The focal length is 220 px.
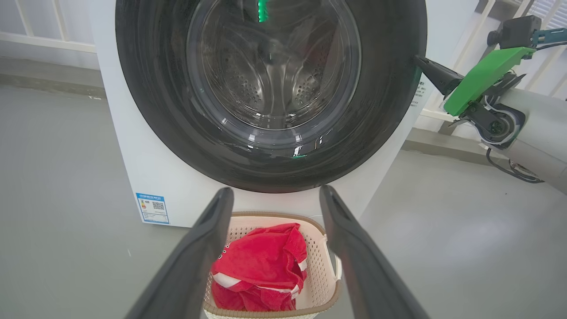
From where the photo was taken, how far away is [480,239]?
0.770 meters

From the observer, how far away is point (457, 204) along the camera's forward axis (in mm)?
918

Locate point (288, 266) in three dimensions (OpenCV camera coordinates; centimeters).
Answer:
(1.3, 25.0, 48.2)

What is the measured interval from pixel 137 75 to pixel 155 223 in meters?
0.416

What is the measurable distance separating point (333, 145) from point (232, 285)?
13.33 inches

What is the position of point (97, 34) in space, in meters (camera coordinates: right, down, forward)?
(-0.285, -0.185, 0.319)

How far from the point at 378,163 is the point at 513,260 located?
0.730m

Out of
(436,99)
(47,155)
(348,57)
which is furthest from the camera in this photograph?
(436,99)

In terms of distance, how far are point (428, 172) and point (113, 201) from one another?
134.3 cm

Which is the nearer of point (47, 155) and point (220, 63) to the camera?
point (220, 63)

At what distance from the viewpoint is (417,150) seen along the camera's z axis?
4.377 feet

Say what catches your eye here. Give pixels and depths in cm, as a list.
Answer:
- steel drum (248, 89): 42.0 cm

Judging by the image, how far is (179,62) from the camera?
35.5 centimetres

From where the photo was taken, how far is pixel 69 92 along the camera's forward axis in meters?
1.098

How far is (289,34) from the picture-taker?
353mm

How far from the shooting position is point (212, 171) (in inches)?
17.28

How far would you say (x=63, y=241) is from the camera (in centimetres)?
51.7
